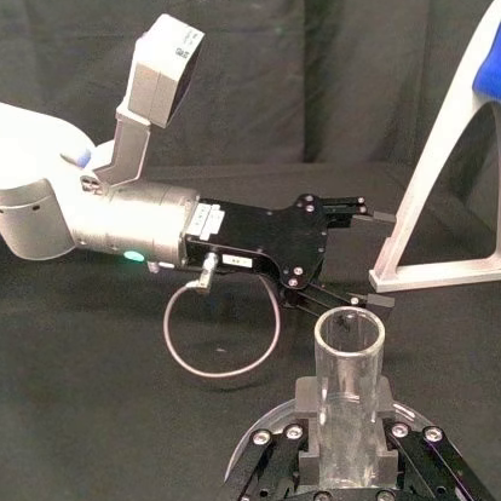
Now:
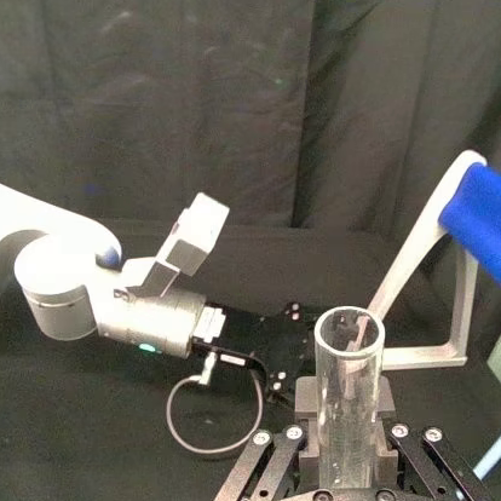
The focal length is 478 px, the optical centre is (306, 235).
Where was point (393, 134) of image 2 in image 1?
[408, 43]
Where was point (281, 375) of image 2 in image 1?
[297, 271]
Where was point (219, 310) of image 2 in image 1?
[217, 206]
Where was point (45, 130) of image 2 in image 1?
[25, 74]
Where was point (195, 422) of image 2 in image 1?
[203, 351]
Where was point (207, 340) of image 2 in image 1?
[204, 238]
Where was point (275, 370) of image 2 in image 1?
[289, 266]
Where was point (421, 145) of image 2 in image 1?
[441, 53]
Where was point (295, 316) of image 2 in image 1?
[310, 208]
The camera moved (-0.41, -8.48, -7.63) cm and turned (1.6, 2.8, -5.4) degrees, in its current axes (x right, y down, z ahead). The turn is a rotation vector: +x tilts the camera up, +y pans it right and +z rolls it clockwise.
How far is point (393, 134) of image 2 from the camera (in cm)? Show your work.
Same point in image 1: (408, 43)
Lens distortion: small
Corrected for the turn = (408, 43) rotated by (-1.6, -2.8, 5.4) degrees = (399, 69)
Disparity in y = 69 - 134 = -65 px
Pixels from centre = 69 - 235 = -166 px
Depth = (focal length * move down - pixels from centre * move ahead) / disparity = (478 * (-8.48) - (-166) * (-7.63)) / (-65) = (-4053.44 - 1266.58) / (-65) = -5320.02 / (-65) = 81.8 cm
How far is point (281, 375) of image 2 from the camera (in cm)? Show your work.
Same point in image 1: (297, 271)
Lens distortion: small
Corrected for the turn = (297, 271) rotated by (-1.6, -2.8, 5.4) degrees = (270, 282)
Disparity in y = 282 - 375 = -93 px
Pixels from centre = 282 - 235 = 47 px
Depth = (focal length * move down - pixels from centre * move ahead) / disparity = (478 * (-8.48) - 47 * (-7.63)) / (-93) = (-4053.44 - (-358.61)) / (-93) = -3694.83 / (-93) = 39.7 cm
